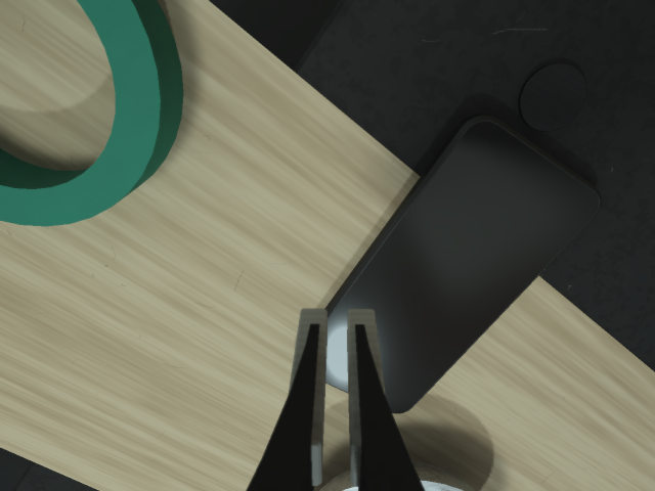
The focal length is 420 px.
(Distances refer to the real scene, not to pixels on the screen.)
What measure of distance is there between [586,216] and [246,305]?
0.15 metres

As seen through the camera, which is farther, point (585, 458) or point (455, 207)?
point (585, 458)

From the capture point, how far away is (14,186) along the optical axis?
151 mm

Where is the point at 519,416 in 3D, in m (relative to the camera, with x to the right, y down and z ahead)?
(0.106, 0.094, 0.230)

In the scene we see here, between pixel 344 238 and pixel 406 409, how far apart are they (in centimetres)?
10.0

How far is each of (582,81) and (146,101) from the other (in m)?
0.15

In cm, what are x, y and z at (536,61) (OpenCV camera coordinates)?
(7.7, -6.7, 15.3)

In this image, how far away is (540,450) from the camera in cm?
24.2

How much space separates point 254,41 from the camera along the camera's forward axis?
15.0 cm

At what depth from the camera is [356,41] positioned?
151 mm

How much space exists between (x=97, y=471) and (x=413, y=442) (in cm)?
19.0

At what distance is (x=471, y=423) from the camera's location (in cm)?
23.3

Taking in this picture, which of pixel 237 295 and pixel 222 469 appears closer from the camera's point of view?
pixel 237 295

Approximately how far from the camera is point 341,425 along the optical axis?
0.767 ft

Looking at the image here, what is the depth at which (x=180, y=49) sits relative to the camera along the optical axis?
15.2 centimetres

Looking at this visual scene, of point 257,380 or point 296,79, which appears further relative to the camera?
point 257,380

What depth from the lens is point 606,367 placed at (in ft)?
0.70
